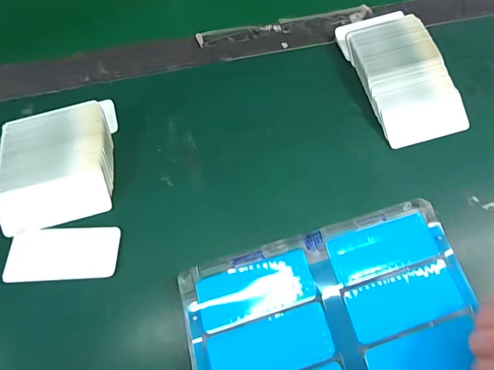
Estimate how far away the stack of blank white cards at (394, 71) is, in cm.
39.3
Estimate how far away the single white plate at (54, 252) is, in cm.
30.1
